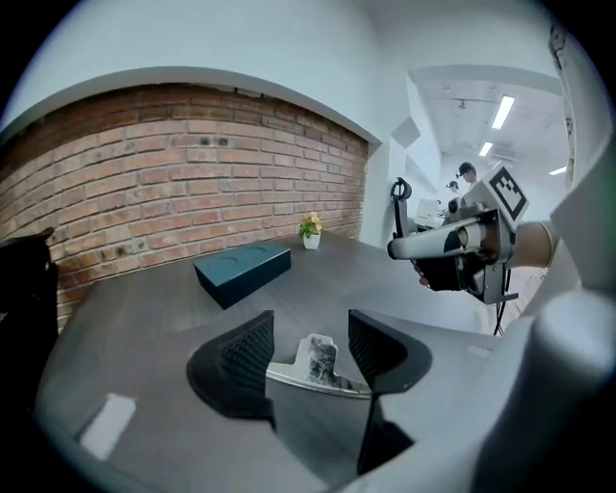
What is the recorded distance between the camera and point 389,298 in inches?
12.71

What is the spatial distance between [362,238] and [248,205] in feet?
3.327

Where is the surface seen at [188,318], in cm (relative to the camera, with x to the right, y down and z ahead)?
(-25.4, 15.8, 23.4)

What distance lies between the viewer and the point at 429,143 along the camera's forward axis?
72.49 inches

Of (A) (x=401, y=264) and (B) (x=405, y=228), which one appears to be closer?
(A) (x=401, y=264)

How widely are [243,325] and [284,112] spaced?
0.810 meters

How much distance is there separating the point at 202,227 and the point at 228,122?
1.385ft

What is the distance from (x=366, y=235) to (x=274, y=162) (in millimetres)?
963

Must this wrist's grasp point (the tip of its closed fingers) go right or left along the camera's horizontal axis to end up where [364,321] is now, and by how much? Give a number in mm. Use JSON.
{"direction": "right", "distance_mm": 23}

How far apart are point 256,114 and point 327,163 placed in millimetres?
467

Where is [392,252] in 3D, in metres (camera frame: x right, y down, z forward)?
(0.096, 0.011, 0.154)

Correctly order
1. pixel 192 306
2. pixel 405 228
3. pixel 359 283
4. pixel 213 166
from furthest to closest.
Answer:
pixel 405 228
pixel 213 166
pixel 359 283
pixel 192 306

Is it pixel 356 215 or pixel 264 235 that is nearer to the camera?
pixel 264 235

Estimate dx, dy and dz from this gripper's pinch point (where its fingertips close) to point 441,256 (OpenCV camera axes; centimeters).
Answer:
(12.9, -4.0, 0.9)

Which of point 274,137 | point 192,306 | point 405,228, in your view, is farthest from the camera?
point 405,228

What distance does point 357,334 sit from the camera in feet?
0.257

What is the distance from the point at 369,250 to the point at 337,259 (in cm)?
17.9

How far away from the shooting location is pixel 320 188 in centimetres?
80.9

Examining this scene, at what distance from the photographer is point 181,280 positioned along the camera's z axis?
1.132 feet

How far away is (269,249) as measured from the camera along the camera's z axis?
1.396 ft

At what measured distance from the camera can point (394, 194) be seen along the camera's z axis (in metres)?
1.043

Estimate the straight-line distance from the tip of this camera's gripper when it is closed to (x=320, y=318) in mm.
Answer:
192

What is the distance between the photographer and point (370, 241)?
1.222 m

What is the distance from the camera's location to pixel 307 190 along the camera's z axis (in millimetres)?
757

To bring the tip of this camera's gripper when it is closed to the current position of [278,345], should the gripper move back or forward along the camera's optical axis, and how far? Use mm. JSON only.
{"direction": "forward", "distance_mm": 105}

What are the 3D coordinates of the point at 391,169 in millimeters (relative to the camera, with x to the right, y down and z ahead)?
(633, -565, 962)

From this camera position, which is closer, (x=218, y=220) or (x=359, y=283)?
(x=359, y=283)
